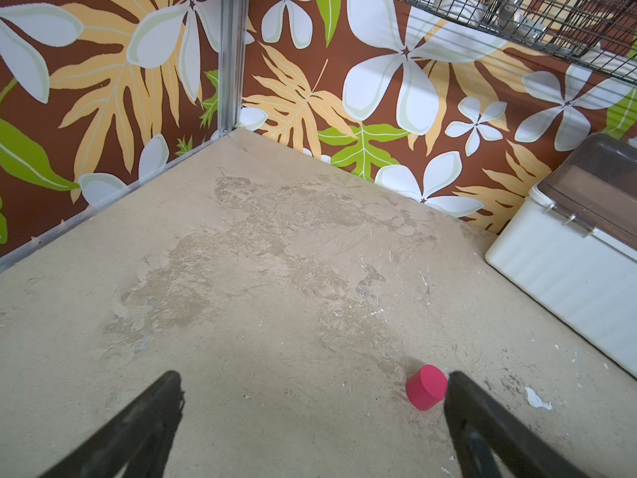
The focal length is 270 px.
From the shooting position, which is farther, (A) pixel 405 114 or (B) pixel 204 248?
(A) pixel 405 114

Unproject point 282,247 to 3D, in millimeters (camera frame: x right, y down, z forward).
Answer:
(-50, 10, 372)

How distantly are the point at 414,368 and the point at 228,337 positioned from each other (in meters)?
0.203

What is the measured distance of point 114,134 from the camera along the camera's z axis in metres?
0.375

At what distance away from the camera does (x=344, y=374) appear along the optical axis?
27.4cm

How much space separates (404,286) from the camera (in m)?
0.383

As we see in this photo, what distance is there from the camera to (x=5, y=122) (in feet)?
0.845

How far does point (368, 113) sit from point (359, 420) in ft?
1.612

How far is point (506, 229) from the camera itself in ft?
1.428

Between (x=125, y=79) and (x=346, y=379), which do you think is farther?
(x=125, y=79)

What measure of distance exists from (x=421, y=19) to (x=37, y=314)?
61.3cm

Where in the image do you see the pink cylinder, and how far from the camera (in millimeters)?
(426, 386), 255 millimeters

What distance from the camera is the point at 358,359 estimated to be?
28.8cm

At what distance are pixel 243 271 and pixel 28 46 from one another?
29.4 cm

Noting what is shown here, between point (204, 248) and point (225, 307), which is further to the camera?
point (204, 248)

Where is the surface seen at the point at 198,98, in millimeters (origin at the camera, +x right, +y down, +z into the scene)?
(-235, -256, 514)

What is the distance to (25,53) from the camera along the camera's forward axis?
252 millimetres

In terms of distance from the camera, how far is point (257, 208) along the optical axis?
0.414 metres
